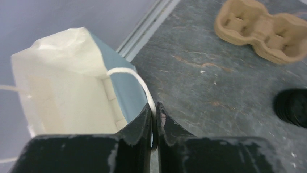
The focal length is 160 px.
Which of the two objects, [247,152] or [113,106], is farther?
[113,106]

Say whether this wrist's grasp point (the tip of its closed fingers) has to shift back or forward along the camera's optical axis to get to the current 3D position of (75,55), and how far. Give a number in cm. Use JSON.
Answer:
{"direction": "forward", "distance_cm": 11.1}

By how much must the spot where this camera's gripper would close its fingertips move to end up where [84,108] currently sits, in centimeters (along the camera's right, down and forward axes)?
(-14.7, 2.7, 17.5)

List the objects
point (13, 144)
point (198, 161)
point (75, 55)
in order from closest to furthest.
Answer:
point (198, 161) < point (75, 55) < point (13, 144)

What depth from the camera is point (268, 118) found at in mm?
413

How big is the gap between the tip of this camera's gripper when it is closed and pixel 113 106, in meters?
0.33

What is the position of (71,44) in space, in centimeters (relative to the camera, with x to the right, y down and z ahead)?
(-12.5, -6.3, 23.1)

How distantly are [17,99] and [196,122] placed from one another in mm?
434

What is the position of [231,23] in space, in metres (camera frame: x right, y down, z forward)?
(0.201, -0.169, 0.413)

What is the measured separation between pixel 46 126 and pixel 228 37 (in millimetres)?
413

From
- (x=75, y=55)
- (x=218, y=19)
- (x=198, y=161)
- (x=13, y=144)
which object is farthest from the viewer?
(x=13, y=144)

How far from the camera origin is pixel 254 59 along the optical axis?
43.0 centimetres

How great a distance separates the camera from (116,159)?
3.1 cm

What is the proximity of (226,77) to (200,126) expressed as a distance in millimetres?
155

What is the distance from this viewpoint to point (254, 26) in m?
0.37

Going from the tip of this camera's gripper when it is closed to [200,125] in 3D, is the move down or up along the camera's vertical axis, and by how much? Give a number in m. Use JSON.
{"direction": "down", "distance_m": 0.090}

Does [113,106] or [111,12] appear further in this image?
[113,106]

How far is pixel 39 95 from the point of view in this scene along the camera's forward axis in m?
0.23

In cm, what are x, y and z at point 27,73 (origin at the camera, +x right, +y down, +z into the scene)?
(-18.4, -2.0, 22.1)

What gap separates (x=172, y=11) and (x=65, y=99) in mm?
380

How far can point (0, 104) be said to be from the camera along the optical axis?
12.26 inches

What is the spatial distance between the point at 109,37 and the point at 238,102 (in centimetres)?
40.4

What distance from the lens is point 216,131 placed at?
0.43 m

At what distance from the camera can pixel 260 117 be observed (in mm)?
416

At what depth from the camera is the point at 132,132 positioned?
8.1 cm

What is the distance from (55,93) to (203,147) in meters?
0.29

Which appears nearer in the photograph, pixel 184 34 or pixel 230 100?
pixel 230 100
